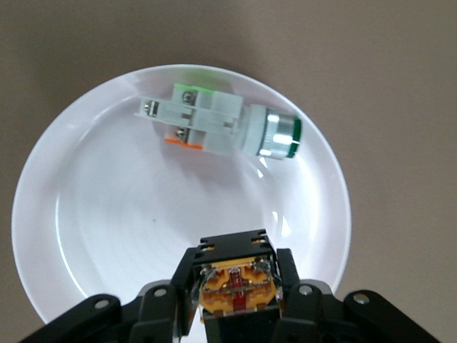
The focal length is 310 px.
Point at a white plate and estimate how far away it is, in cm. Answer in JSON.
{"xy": [114, 201], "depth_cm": 18.0}
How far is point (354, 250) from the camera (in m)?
0.205
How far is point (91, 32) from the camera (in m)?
0.174
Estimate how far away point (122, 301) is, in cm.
18.8
